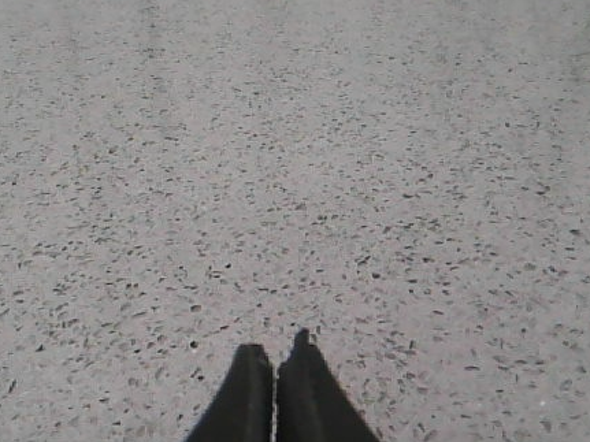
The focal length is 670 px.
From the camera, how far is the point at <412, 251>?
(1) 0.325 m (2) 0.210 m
(2)
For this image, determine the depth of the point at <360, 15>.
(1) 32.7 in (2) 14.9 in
(2)
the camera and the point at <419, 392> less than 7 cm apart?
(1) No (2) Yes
(1)
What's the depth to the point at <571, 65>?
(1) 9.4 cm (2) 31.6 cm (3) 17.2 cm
(2)
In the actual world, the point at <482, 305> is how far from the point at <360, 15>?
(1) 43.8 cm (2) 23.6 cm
(2)
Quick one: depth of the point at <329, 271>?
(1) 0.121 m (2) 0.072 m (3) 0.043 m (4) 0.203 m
(4)
